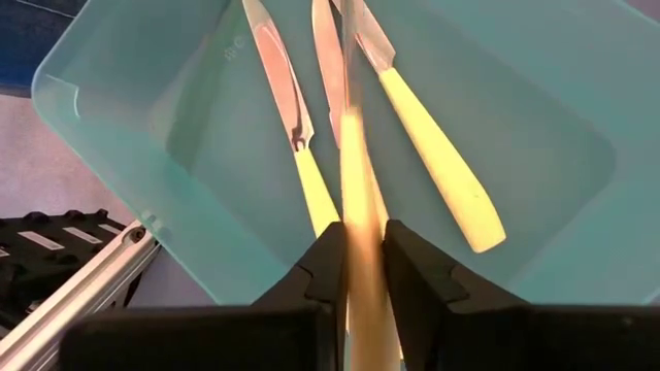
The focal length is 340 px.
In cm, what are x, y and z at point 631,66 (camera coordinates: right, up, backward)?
(15.4, 6.0, -16.7)

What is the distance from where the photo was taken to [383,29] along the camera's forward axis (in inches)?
7.60

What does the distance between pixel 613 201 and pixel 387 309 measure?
15.1 centimetres

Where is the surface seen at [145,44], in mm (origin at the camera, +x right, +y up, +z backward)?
(-99, 76, -178)

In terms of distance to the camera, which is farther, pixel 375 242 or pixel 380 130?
pixel 380 130

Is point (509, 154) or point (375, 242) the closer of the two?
point (375, 242)

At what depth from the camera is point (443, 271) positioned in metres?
0.069

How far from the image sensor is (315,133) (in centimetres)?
19.7

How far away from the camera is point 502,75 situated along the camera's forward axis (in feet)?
0.589

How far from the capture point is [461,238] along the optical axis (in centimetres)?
18.0

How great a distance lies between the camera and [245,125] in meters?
0.209

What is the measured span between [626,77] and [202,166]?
24.0 cm

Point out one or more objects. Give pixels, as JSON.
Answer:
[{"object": "yellow-handled utensil", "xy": [352, 155]}]

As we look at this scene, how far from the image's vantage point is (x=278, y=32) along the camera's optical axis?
20.3 cm

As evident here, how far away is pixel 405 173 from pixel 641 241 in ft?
0.394

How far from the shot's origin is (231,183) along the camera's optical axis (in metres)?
0.209

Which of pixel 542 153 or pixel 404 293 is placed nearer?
pixel 404 293

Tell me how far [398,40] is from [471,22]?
1.60 inches
